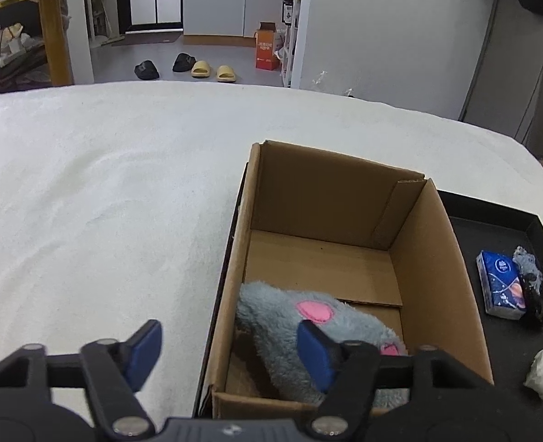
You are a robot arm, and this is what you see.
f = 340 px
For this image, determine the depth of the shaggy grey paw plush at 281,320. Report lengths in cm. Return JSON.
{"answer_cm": 17.7}
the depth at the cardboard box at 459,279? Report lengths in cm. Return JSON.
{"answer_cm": 19.8}
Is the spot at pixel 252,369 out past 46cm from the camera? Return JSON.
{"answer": false}
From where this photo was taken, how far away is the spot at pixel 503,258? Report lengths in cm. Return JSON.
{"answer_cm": 31.4}
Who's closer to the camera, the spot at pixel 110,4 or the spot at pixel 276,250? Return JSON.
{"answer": "spot at pixel 276,250"}
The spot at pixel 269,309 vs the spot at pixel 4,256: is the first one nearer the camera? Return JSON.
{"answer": true}
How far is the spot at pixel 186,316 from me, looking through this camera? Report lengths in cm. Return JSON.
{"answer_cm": 25.8}
